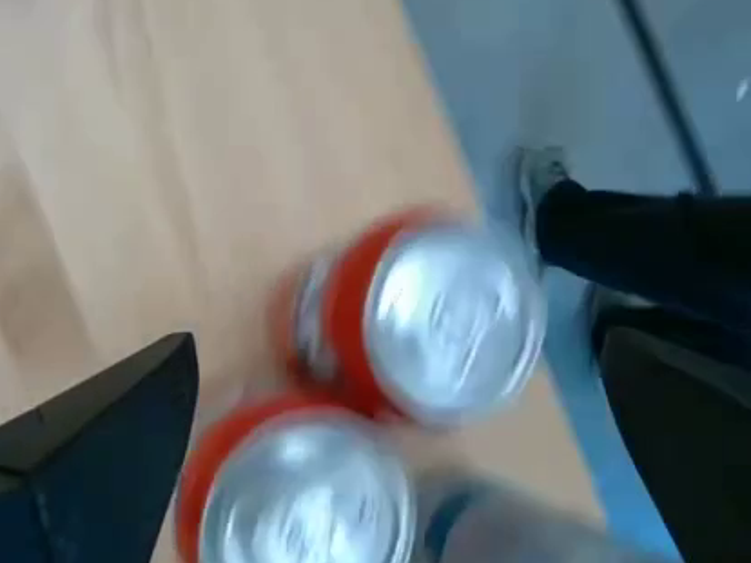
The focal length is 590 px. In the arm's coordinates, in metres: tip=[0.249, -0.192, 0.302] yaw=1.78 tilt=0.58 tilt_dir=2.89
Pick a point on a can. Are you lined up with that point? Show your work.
Can: at (294, 505)
Spot straight below the gripper: (266, 364)
Offset right in the image ~ -0.011 m, after correcting for the viewing angle (in raw pixels, the point is right of the landing spot)
Offset up in the image ~ -0.033 m
Image right, in the arm's axes = (cos(yaw), sin(yaw)) = (cos(1.78), sin(1.78)) = (-0.208, 0.978)
Image up, in the arm's axes = (-sin(yaw), cos(yaw)) = (-0.978, -0.208)
Move = offset right * image right + offset up * image up = -0.011 * (-0.208, 0.978) + (-0.033) * (-0.978, -0.208) = (0.035, -0.004) m
Goal = tip + move = (0.249, -0.192) + (0.035, -0.004) = (0.284, -0.196) m
Distance to move = sqrt(0.035**2 + (-0.004)**2) = 0.035 m
Lined up (within 0.02 m)? 0.035 >= 0.02, so no
